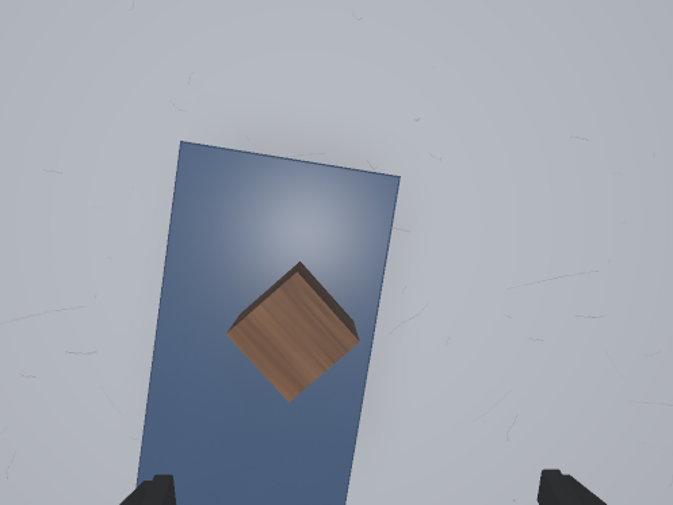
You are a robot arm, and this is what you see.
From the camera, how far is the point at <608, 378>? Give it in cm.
Its depth is about 31.6 cm.
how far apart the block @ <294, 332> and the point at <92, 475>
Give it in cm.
About 20.7 cm apart.
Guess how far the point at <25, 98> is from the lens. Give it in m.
The point at <25, 98> sits about 0.289 m away.
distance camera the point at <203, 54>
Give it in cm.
It's roughly 29.0 cm from the lens.
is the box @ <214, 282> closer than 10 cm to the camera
nope
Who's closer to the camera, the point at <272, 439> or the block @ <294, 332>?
That would be the block @ <294, 332>.
